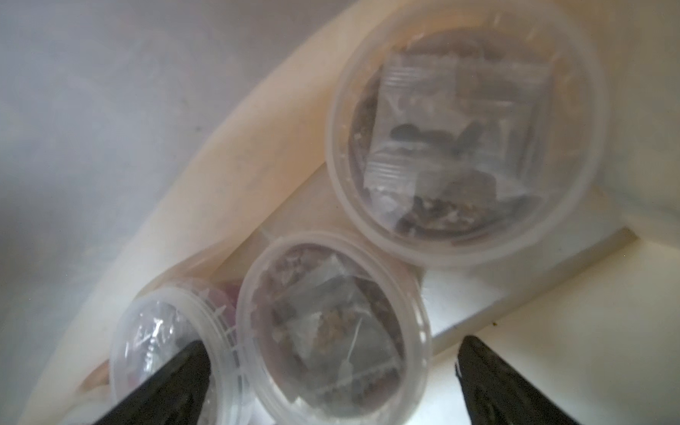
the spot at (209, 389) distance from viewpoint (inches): 3.9
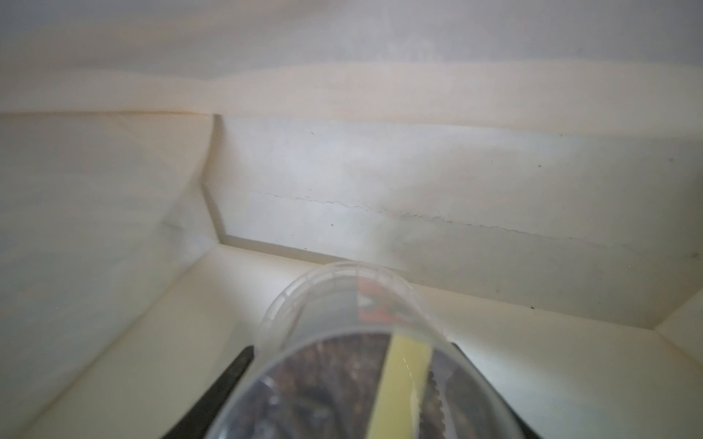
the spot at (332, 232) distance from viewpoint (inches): 7.4
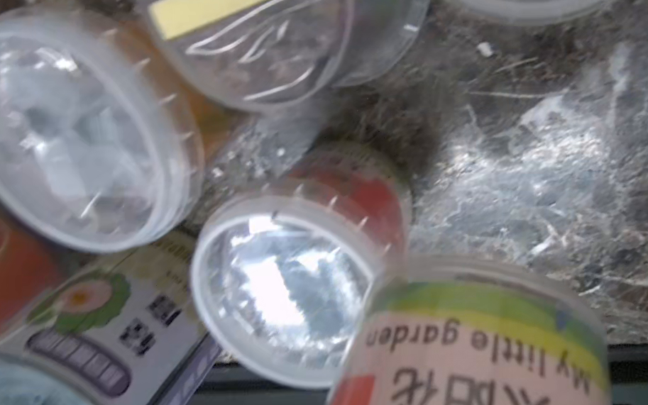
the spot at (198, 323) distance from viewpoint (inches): 8.9
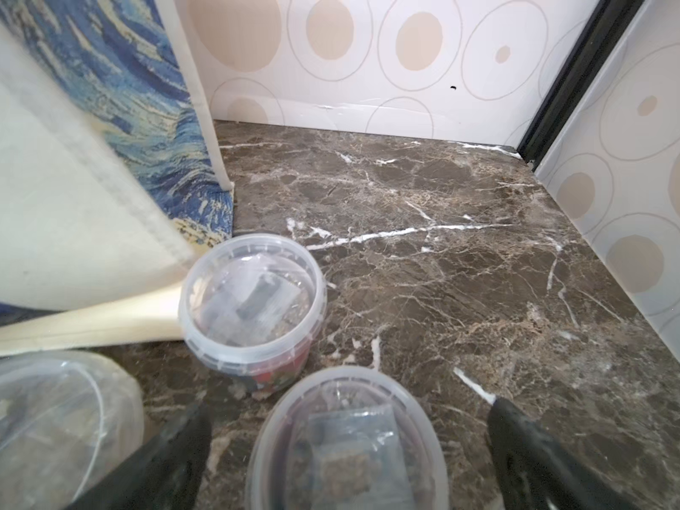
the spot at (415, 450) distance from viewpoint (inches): 4.1
